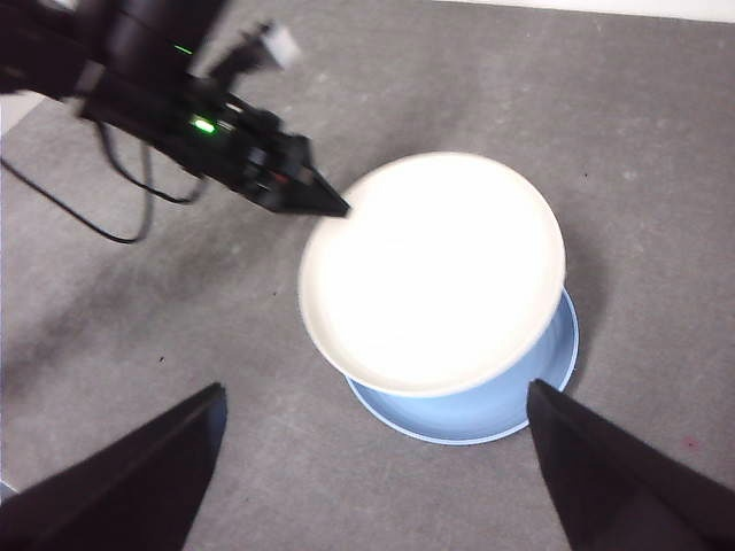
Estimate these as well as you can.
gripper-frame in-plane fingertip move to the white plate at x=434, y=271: Right: 4.5 centimetres, down: 7.1 centimetres.
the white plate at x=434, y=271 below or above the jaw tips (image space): Above.
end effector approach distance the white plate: 27.1 centimetres.
